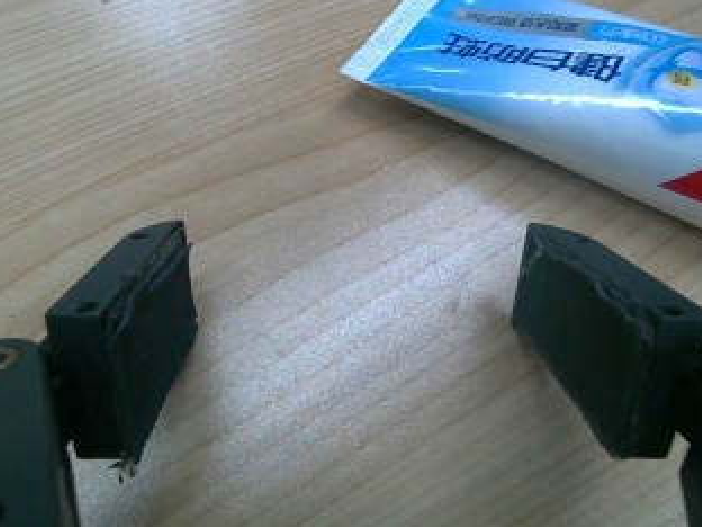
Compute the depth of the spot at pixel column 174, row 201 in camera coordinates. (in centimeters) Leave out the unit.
12
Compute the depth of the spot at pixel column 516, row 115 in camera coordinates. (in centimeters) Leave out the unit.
11
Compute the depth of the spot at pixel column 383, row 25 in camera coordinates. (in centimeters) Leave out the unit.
13
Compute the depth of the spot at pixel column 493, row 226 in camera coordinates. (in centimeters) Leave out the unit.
12
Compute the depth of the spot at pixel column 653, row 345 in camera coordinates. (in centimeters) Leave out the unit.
7
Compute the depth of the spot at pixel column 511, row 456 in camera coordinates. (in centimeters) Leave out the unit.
10
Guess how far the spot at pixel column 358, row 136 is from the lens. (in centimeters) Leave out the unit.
13
